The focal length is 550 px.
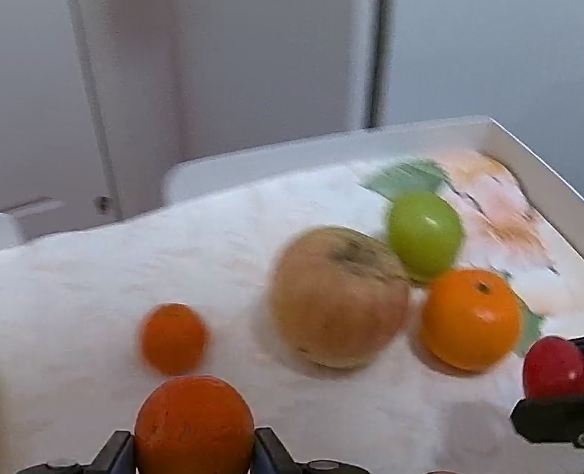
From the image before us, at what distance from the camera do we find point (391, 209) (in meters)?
0.323

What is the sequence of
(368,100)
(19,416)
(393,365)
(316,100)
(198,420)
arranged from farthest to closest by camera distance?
(316,100) > (368,100) > (393,365) > (19,416) > (198,420)

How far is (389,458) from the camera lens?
0.797 feet

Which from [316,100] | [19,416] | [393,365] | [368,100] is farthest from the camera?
[316,100]

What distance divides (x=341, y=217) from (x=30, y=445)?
0.806 ft

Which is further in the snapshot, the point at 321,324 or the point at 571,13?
the point at 571,13

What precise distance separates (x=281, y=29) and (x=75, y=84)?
2.375ft

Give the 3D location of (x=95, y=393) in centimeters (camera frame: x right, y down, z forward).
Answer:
(-10.0, 8.0, 26.0)

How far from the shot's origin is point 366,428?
0.255 metres

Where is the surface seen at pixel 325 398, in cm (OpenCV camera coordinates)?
(1.8, 8.1, 26.8)

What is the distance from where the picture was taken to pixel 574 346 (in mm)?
198

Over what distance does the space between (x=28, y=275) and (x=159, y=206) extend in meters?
1.127

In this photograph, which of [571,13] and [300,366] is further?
[571,13]

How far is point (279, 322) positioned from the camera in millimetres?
267

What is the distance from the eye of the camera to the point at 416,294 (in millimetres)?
325

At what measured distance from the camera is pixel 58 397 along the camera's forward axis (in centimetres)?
25.6

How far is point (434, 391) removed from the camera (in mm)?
274

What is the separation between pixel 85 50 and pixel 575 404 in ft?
3.795

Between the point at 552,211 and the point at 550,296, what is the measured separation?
8.3 cm

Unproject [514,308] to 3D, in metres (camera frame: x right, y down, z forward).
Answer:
(0.120, 0.034, 0.274)

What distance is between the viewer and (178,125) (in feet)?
4.254

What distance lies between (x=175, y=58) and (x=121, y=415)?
1.037 meters

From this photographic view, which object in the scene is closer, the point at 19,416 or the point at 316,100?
the point at 19,416
